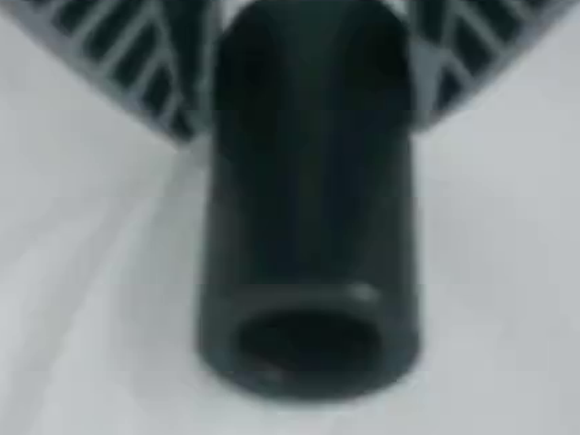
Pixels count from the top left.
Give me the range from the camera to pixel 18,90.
14 centimeters.
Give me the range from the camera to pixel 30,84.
13 centimeters.
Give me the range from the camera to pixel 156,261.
15 centimeters.
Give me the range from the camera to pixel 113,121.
13 centimeters.
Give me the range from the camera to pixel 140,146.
14 centimeters.
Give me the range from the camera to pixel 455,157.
13 centimeters.
